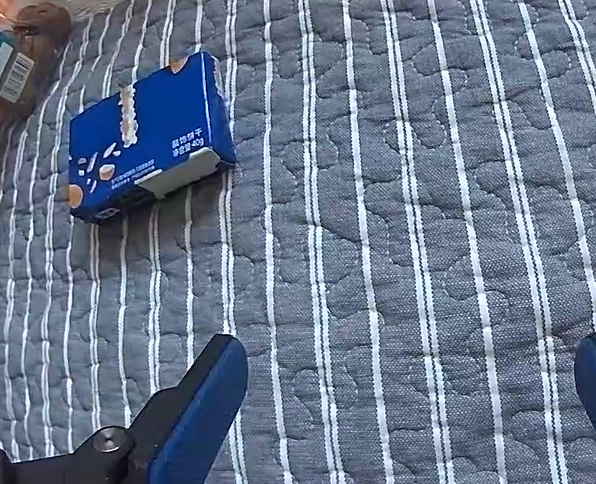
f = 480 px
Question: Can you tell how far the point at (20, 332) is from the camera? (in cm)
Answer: 26.3 cm or so.

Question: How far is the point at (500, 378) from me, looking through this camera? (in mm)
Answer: It's roughly 162 mm from the lens.

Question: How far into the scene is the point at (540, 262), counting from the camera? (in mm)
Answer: Depth: 165 mm.

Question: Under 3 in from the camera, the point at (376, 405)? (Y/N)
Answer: N.

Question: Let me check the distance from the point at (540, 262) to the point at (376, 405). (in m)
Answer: I get 0.083 m.

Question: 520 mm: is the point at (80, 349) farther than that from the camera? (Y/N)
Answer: N.

